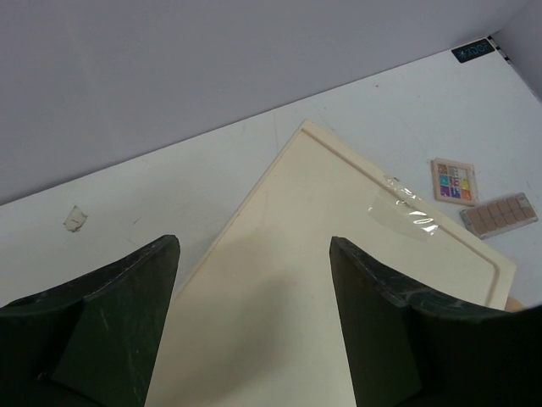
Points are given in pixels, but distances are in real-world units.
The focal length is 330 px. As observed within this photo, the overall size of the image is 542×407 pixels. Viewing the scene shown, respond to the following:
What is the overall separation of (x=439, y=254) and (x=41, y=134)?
0.36 metres

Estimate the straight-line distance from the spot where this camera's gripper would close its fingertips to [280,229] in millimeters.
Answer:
43

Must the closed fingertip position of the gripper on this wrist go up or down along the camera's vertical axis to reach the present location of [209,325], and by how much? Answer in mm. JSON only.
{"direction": "down", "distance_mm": 42}

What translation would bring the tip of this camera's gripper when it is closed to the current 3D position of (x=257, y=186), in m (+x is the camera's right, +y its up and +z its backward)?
(0.001, 0.028, -0.048)

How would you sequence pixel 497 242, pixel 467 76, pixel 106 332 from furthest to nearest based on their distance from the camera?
pixel 467 76
pixel 497 242
pixel 106 332

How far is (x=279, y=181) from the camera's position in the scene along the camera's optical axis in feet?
0.66

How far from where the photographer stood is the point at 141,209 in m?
0.42

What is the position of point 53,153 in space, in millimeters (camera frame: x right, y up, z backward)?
(-226, 57, -353)

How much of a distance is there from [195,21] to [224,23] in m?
0.03

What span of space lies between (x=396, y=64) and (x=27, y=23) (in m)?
0.56

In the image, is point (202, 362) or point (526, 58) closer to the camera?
point (202, 362)

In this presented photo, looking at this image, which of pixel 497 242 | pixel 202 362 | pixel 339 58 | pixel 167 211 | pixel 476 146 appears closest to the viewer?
pixel 202 362

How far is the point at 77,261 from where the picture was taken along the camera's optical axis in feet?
1.26

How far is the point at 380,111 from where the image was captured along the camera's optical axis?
55.1 cm

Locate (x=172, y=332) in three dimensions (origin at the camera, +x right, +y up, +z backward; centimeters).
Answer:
(-4.5, -6.2, -16.3)

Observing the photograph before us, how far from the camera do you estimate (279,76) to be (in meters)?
0.44

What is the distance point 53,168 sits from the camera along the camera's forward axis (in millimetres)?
378

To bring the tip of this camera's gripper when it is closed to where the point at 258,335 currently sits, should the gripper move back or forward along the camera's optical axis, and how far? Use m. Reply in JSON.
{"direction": "forward", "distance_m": 0.020}

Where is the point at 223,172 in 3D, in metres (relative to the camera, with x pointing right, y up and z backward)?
(-0.056, 0.047, -0.457)

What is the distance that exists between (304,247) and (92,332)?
0.13 metres

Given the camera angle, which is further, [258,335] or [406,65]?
[406,65]

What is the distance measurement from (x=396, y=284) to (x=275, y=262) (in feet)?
0.32

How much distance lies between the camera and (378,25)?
0.45 m

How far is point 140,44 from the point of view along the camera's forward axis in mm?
283

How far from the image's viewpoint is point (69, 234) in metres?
0.39

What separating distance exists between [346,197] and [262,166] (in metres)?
0.28

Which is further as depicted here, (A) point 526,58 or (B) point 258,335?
(A) point 526,58
